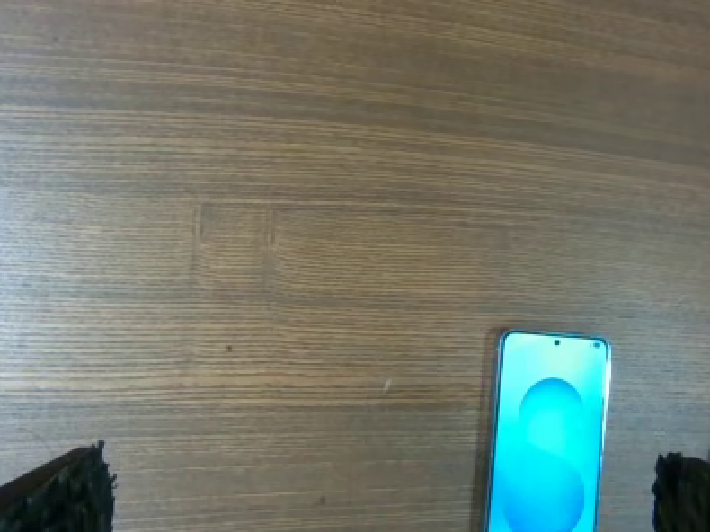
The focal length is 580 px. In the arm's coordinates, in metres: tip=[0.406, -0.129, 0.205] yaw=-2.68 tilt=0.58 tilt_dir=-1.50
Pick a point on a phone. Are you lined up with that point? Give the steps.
Phone: at (550, 396)
Where the gripper would land: (291, 372)
Offset right in the image ≈ 0.147 m
Offset up in the image ≈ -0.015 m
Image right, in the arm's axes = (cos(yaw), sin(yaw)) = (cos(-2.68), sin(-2.68)) = (-0.895, -0.445)
Image up, in the arm's axes = (-sin(yaw), cos(yaw)) = (0.445, -0.895)
Move = offset right × image right + offset up × image up = 0.147 × (-0.895, -0.445) + (-0.015) × (0.445, -0.895) = (-0.138, -0.052) m
New position = tip + move = (0.406, -0.129) + (-0.138, -0.052) = (0.268, -0.181) m
Length of the move = √((-0.138)² + (-0.052)²) = 0.147 m
Lined up (within 0.02 m)? 0.147 ≥ 0.02, so no
